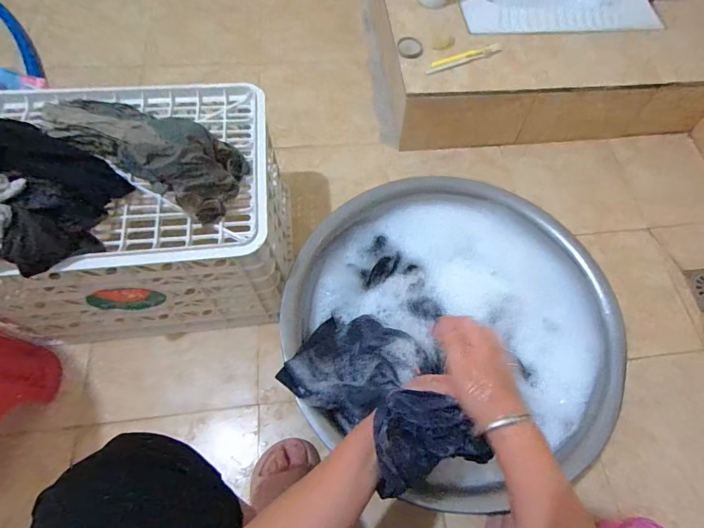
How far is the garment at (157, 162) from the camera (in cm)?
55.5
